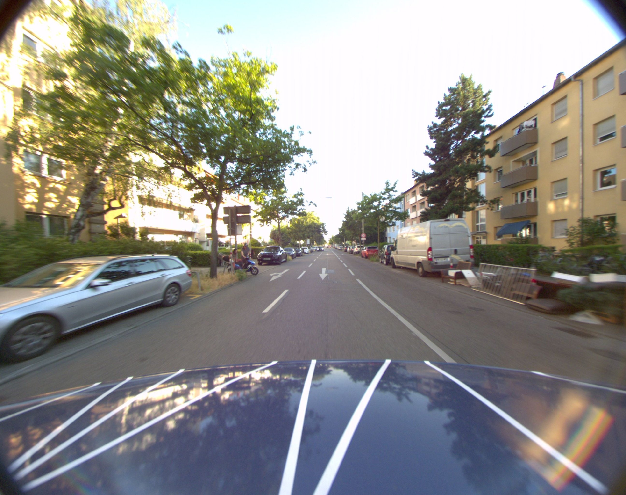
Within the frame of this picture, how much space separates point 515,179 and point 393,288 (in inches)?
692

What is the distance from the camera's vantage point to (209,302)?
727cm

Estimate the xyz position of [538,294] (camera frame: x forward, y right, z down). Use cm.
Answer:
(552, 563, 113)

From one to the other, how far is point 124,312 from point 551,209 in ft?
79.8

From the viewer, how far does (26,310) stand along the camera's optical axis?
11.2 feet

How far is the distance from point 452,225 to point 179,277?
36.0 feet

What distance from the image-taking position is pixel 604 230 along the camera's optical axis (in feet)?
41.4

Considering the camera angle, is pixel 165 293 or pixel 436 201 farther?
pixel 436 201

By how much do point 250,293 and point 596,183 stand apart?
2094 centimetres

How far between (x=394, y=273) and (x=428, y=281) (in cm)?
324

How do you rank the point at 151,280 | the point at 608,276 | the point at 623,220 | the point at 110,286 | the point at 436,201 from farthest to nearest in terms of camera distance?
the point at 436,201 > the point at 623,220 > the point at 608,276 > the point at 151,280 > the point at 110,286

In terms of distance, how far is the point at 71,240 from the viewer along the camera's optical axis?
31.2 feet

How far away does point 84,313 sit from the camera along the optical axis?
4.08 m

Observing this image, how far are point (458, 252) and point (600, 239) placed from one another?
11.0 metres

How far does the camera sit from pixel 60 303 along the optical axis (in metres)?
3.78

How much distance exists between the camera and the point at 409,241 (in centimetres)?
1188

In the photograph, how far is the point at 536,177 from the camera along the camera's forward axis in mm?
16781

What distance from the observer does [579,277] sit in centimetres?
823

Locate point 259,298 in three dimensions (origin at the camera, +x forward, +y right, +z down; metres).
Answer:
(7.54, -1.86, 1.65)

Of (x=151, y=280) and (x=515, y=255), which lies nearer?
(x=151, y=280)

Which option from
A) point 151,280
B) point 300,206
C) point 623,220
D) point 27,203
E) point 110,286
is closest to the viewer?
point 110,286

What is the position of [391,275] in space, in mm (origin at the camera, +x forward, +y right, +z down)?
(12346, 4359, 1451)

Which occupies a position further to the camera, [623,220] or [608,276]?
[623,220]
